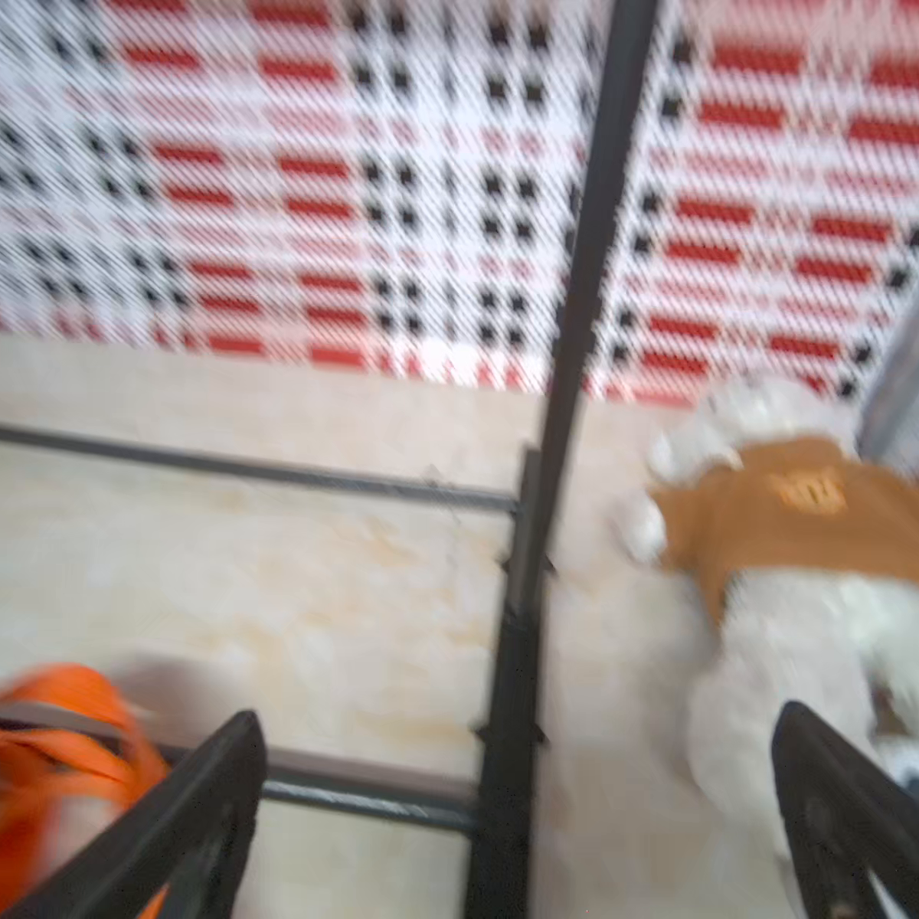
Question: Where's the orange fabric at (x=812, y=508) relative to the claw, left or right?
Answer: right

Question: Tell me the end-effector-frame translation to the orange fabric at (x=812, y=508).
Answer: right by 0.161 m; down by 0.061 m; forward by 0.174 m

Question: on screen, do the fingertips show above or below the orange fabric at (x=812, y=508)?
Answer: below

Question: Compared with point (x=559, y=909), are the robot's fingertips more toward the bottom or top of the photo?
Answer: top

